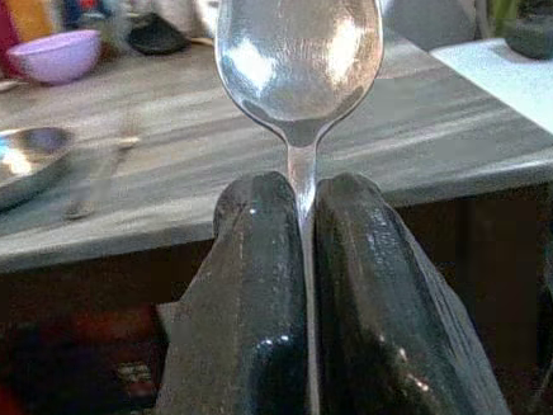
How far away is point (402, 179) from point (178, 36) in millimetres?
623

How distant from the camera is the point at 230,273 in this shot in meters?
0.07

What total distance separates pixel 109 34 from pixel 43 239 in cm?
65.0

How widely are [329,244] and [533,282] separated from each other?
41.3 centimetres

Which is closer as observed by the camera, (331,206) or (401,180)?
(331,206)

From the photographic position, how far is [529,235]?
400 mm

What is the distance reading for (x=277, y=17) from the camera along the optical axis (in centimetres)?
11.6

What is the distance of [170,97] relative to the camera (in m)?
0.64

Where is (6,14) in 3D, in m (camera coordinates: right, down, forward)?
(-0.466, -0.333, 0.849)

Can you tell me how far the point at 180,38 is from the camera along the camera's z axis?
86.5 centimetres

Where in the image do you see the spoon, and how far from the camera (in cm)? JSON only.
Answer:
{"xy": [297, 15], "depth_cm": 11.6}

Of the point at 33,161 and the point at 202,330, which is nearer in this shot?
the point at 202,330

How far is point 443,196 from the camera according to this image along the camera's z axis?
366 millimetres

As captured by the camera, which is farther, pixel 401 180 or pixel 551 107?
pixel 551 107

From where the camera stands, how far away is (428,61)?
601 millimetres

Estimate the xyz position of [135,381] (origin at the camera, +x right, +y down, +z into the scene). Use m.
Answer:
(-0.301, 0.367, 1.106)

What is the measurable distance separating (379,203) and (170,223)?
297 millimetres

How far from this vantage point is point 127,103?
645 mm
